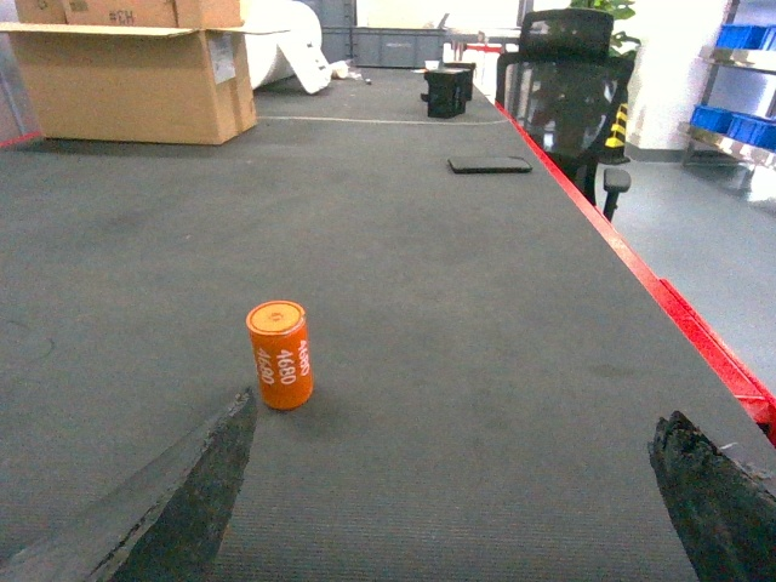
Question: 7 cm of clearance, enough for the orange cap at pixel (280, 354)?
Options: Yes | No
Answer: Yes

